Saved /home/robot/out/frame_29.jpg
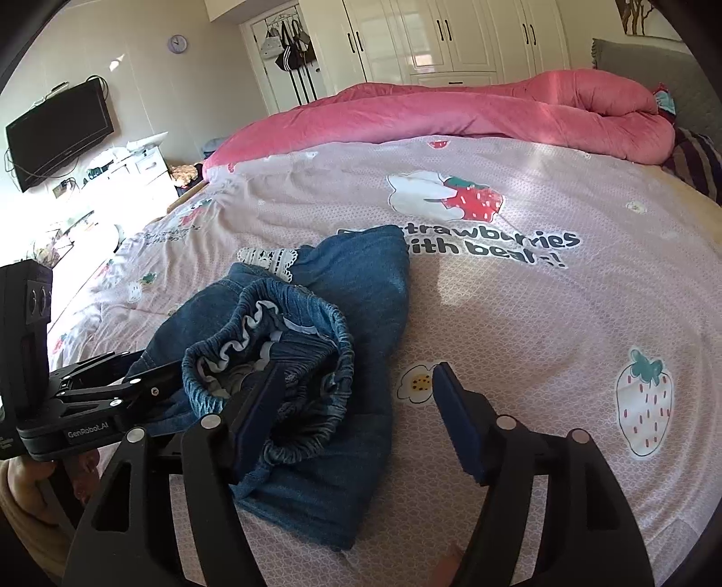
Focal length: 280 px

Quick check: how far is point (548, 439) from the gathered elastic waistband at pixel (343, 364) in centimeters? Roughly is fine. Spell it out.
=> nine centimetres
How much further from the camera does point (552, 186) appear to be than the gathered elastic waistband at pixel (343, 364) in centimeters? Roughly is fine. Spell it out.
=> fifteen centimetres
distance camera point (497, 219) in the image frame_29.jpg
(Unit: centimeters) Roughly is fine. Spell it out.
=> twenty-six centimetres
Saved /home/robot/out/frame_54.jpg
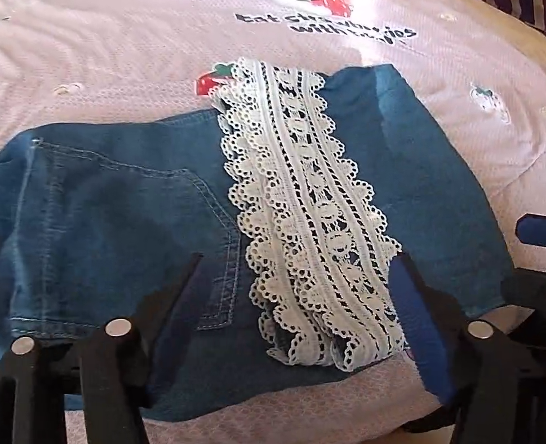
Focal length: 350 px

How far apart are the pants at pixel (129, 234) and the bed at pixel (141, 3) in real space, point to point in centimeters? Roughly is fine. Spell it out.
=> thirty-five centimetres
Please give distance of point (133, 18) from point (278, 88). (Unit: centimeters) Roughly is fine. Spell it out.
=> twenty-four centimetres
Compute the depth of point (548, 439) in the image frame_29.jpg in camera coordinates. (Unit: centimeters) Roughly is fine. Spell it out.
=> six centimetres
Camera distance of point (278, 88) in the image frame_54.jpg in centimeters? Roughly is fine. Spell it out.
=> twenty-two centimetres
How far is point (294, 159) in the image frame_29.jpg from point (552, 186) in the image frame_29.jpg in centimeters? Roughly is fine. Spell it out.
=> fifty-four centimetres
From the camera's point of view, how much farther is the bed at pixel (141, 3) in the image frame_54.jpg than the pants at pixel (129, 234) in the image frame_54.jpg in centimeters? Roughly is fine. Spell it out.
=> nineteen centimetres
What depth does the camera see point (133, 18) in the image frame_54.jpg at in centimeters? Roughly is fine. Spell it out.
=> thirty-three centimetres
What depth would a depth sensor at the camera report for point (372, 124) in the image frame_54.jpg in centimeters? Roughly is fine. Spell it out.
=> twenty-four centimetres
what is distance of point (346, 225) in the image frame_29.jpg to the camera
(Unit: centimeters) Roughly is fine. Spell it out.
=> thirty-one centimetres
